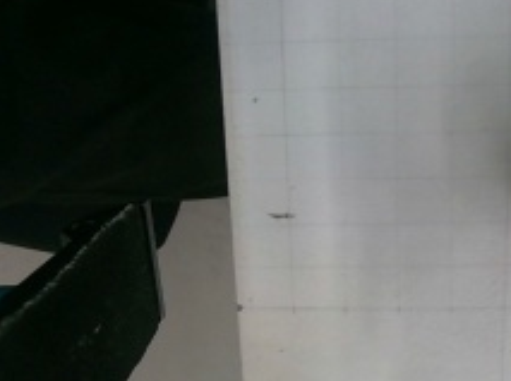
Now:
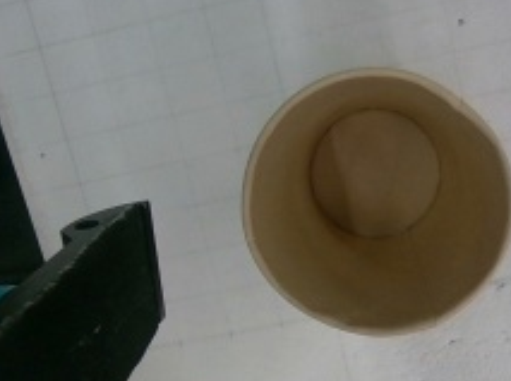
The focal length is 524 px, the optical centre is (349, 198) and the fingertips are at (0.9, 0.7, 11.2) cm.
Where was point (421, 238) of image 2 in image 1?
out of view
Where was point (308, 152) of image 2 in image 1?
out of view
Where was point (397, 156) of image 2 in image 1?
out of view
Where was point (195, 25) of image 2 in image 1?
[440, 4]
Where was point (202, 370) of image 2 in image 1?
[361, 339]
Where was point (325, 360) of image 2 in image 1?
[482, 351]
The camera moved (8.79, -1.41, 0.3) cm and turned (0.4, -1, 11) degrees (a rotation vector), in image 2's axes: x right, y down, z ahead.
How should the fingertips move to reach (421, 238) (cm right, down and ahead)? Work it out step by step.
Same point in image 1: out of view, so can't triangulate
Depth by eye ≈ 20.2 cm
Right of the camera = (x - centre x) × depth / focal length = (421 - 349) × 20.2 / 524 = 2.8 cm
Down from the camera = (y - centre y) × depth / focal length = (238 - 198) × 20.2 / 524 = 1.5 cm
From the fingertips = (right, down, depth) - fingertips = (2.8, 1.5, 20.2) - (0.9, 0.7, 11.2) = (1.9, 0.8, 9.0) cm
Between the fingers? no
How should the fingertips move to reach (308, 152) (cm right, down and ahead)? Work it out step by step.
Same point in image 1: out of view, so can't triangulate
Depth by eye ≈ 20.1 cm
Right of the camera = (x - centre x) × depth / focal length = (308 - 349) × 20.1 / 524 = -1.6 cm
Down from the camera = (y - centre y) × depth / focal length = (152 - 198) × 20.1 / 524 = -1.8 cm
From the fingertips = (right, down, depth) - fingertips = (-1.6, -1.8, 20.1) - (0.9, 0.7, 11.2) = (-2.5, -2.5, 8.9) cm
Between the fingers? no
